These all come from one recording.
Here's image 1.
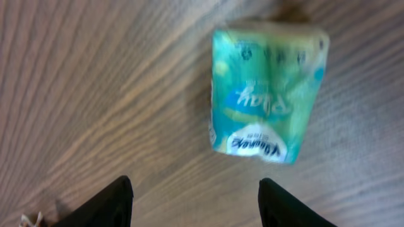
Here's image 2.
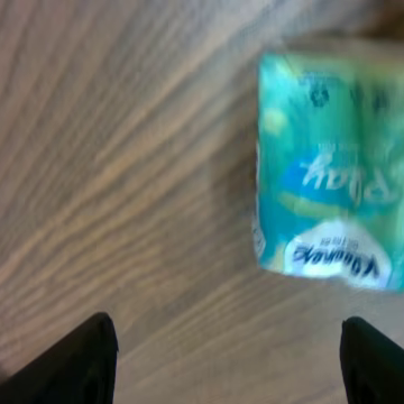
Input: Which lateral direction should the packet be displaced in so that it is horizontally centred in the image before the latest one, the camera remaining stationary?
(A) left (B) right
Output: A
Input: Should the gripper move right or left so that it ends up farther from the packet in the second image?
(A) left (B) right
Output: A
